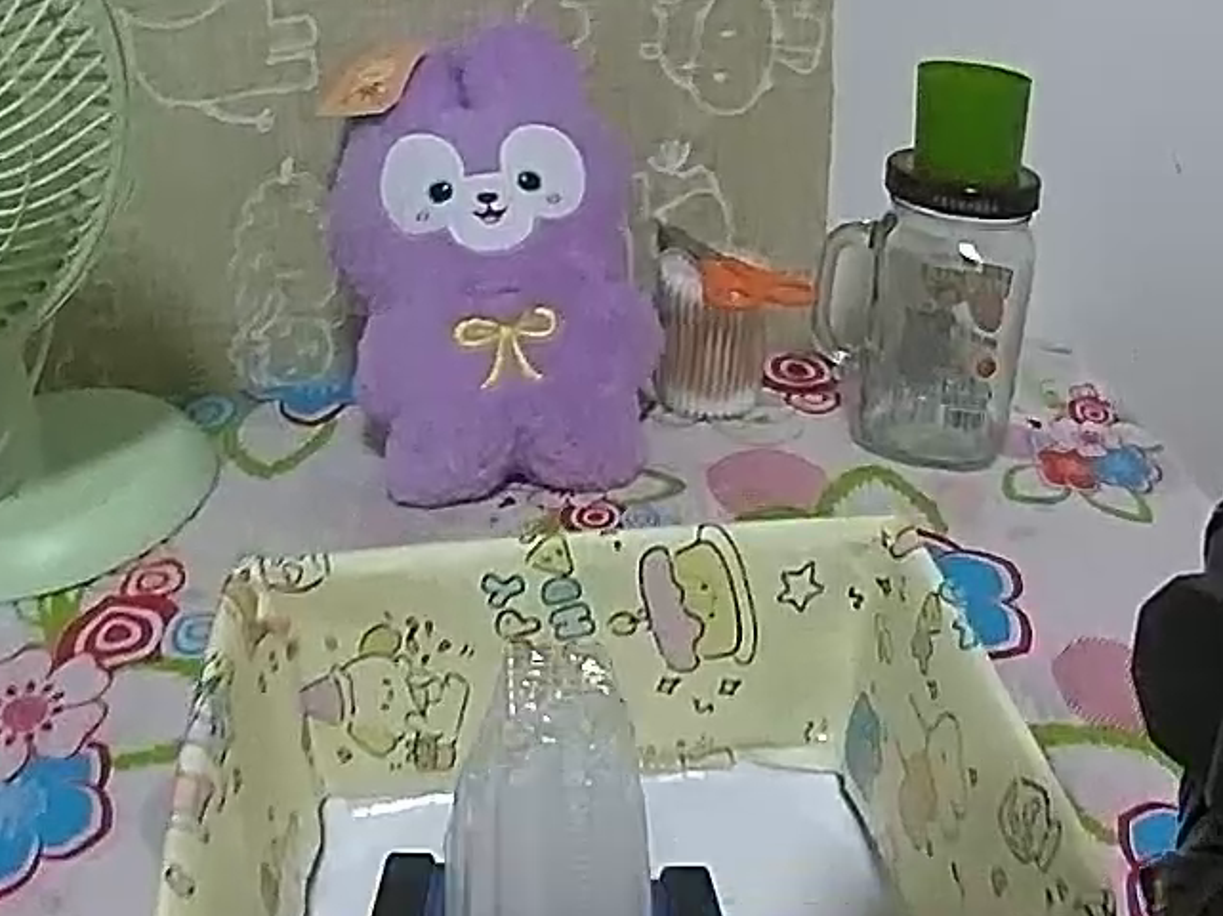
- For a two-finger grasp, how wide is the purple plush toy at (x=483, y=199)?
(1) 20.0 centimeters
(2) 12.4 centimeters
(3) 32.3 centimeters
(4) 52.1 centimeters
- 2
- Not the pixel distance, the real one: how far is the yellow cartoon-print box at (x=760, y=638) from the purple plush toy at (x=483, y=199)?
(1) 52.3 centimeters
(2) 25.7 centimeters
- 2
- Which sits closer to the camera, the yellow cartoon-print box at (x=760, y=638) or the purple plush toy at (x=483, y=199), in this frame?
(1) the yellow cartoon-print box
(2) the purple plush toy
- 1
